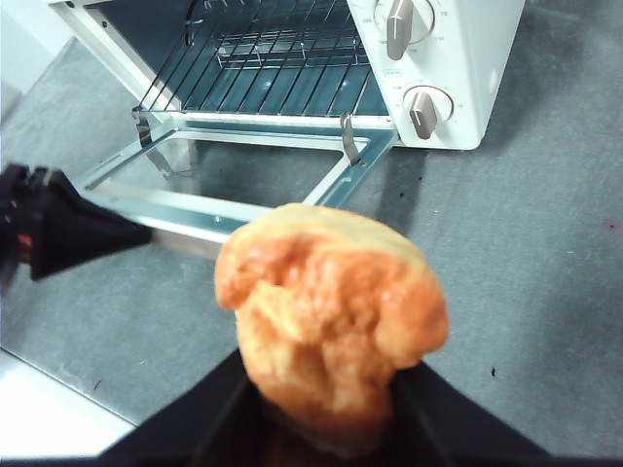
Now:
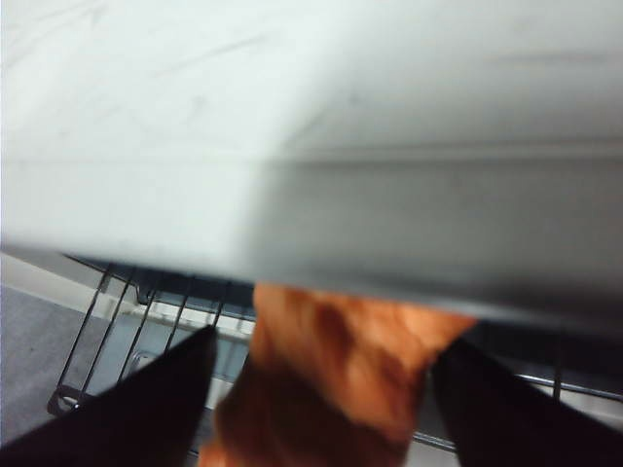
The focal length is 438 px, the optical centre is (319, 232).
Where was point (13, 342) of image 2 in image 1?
[87, 158]
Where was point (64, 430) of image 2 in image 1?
on the gripper
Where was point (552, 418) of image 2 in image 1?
on the gripper
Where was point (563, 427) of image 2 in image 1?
on the gripper
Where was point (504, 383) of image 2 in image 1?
on the gripper
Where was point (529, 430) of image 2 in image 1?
on the gripper
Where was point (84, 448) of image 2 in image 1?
on the gripper
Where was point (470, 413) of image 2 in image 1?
on the gripper
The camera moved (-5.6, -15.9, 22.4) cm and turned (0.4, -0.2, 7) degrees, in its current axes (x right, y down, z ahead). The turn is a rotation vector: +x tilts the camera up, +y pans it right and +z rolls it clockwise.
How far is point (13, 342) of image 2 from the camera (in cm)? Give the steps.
In image 1: (87, 158)
Lens distortion: small
Corrected for the turn = (87, 158) rotated by (-0.4, 0.2, -7) degrees = (82, 190)
Disparity in y = 190 - 342 = -152 px
Pixels from centre = 190 - 232 = -42 px
Depth = (focal length * move down - pixels from centre * move ahead) / disparity = (438 * (-15.9) - (-42) * 22.4) / (-152) = (-6964.2 - (-940.8)) / (-152) = -6023.4 / (-152) = 39.6 cm
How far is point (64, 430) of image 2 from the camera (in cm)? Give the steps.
In image 1: it moves with the camera, so can't triangulate
Depth ≈ 7.3 cm
